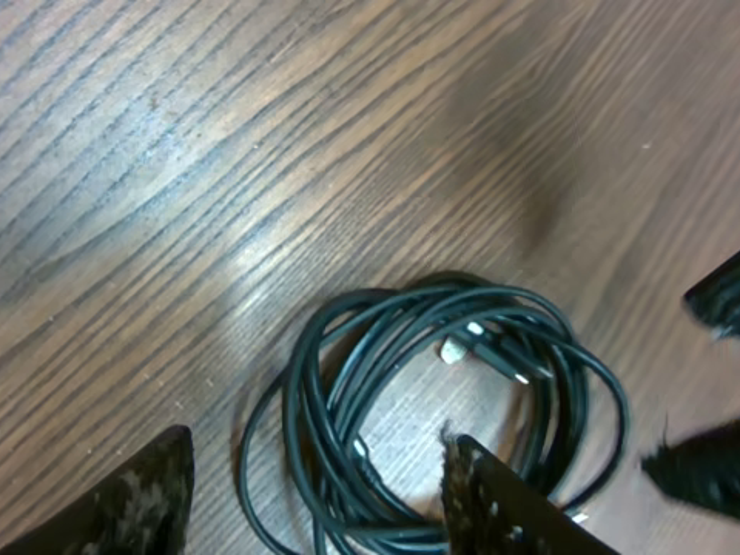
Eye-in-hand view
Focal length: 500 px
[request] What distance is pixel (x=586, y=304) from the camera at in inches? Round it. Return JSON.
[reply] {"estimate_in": 10}
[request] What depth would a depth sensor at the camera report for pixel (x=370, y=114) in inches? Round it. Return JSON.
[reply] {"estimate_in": 8}
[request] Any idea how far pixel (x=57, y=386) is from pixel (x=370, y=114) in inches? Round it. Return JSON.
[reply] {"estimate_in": 6}
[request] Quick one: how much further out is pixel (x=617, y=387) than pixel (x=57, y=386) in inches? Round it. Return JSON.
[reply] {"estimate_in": 3}
